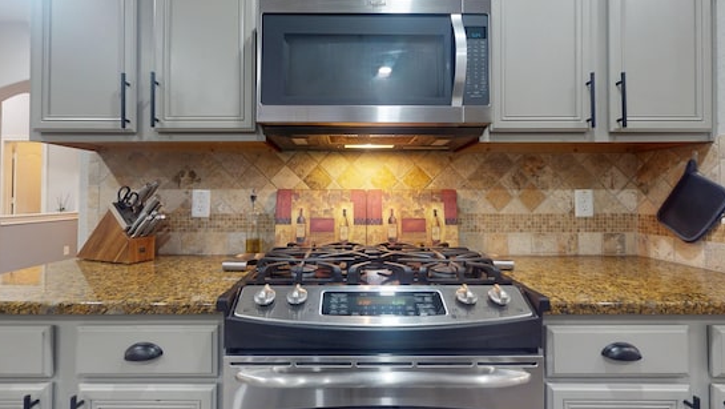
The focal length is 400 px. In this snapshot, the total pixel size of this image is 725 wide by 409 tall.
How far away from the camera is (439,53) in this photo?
141 cm

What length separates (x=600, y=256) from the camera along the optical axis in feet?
6.11

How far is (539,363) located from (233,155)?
4.77ft

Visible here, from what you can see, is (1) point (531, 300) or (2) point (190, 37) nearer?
(1) point (531, 300)

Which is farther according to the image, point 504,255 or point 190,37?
point 504,255

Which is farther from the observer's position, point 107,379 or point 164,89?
point 164,89

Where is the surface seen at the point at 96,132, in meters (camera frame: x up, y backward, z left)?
(0.27, -1.47, 1.01)

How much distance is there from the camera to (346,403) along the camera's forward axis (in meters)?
1.04

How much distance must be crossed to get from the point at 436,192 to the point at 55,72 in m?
1.60

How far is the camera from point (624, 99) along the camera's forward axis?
1483 mm

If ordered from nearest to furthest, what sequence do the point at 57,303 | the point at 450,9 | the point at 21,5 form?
the point at 57,303 → the point at 450,9 → the point at 21,5

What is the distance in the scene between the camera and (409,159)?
1845mm

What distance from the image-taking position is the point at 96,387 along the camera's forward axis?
106 cm

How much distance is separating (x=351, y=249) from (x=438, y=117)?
59 cm

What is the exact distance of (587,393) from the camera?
43.4 inches

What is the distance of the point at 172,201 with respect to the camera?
182 centimetres

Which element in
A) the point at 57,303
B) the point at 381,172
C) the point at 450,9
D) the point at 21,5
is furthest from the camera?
the point at 21,5

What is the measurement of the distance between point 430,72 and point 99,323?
1.29m

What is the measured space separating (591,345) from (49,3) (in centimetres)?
213

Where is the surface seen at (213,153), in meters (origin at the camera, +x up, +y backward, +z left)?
(0.24, -1.82, 0.70)

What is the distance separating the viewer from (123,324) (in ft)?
3.47

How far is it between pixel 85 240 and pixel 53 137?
0.53 meters

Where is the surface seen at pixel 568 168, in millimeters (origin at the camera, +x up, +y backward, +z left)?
(170, -1883, -959)
